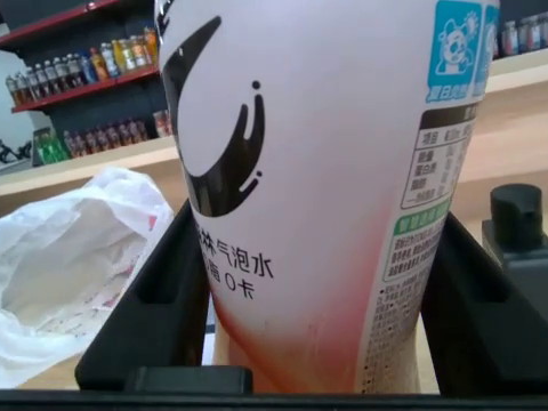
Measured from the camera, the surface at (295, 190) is 6.4cm away.
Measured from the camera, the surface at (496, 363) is 6.4cm away.
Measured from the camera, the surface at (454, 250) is 9.2cm away.
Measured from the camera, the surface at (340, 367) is 8.6cm away.
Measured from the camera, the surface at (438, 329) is 9.0cm away.
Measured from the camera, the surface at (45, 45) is 208.4cm away.
